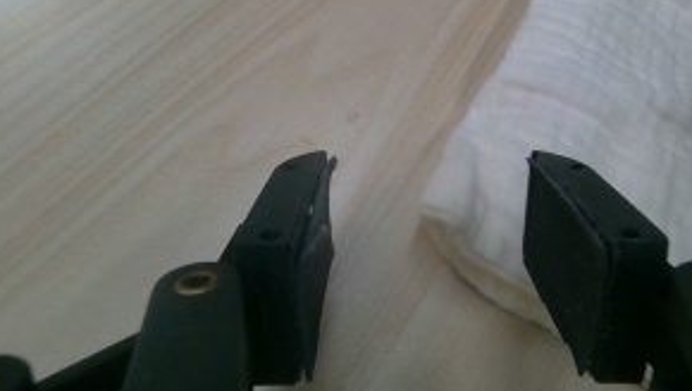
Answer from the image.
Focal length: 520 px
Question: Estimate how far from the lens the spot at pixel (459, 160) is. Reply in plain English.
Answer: Seen from the camera, the spot at pixel (459, 160) lies at a depth of 5.4 in.

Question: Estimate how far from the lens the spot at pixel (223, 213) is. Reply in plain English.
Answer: Seen from the camera, the spot at pixel (223, 213) lies at a depth of 5.3 in.

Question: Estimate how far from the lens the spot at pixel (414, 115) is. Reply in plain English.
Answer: Seen from the camera, the spot at pixel (414, 115) lies at a depth of 6.0 in.

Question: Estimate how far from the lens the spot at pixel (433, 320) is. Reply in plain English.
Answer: Seen from the camera, the spot at pixel (433, 320) lies at a depth of 5.0 in.

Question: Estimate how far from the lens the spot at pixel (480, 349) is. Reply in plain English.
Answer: Seen from the camera, the spot at pixel (480, 349) lies at a depth of 4.9 in.

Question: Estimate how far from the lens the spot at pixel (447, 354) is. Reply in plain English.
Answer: Seen from the camera, the spot at pixel (447, 354) lies at a depth of 4.9 in.

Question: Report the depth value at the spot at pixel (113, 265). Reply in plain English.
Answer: Looking through the camera, the spot at pixel (113, 265) is about 5.0 in away.

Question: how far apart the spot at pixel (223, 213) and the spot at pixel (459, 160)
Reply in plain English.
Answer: Straight-line distance, the spot at pixel (223, 213) to the spot at pixel (459, 160): 2.5 in.

